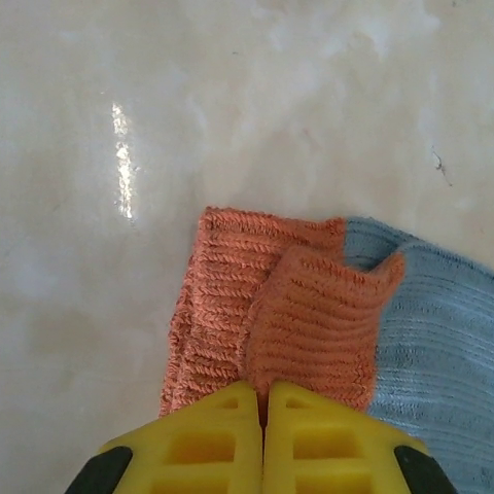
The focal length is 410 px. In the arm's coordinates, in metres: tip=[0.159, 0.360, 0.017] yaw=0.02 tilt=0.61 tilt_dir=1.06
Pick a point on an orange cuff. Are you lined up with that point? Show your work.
Orange cuff: at (272, 310)
Going straight down, the gripper lands at: (246, 393)
Gap right in the image: about 0.001 m
Gap up in the image: about 0.021 m
Image right, in the arm's axes = (cos(yaw), sin(yaw)) = (cos(0.02), sin(0.02)) = (1.000, 0.020)
Image up, in the arm's axes = (-sin(yaw), cos(yaw)) = (-0.020, 1.000)
Move = gap right * image right + gap up * image up = 0.001 * (1.000, 0.020) + 0.021 * (-0.020, 1.000) = (0.001, 0.021) m
Goal = tip + move = (0.159, 0.360) + (0.001, 0.021) = (0.160, 0.381) m
Length of the move = sqrt(0.001^2 + 0.021^2) = 0.021 m
Lined up (within 0.02 m)? 0.021 >= 0.02, so no
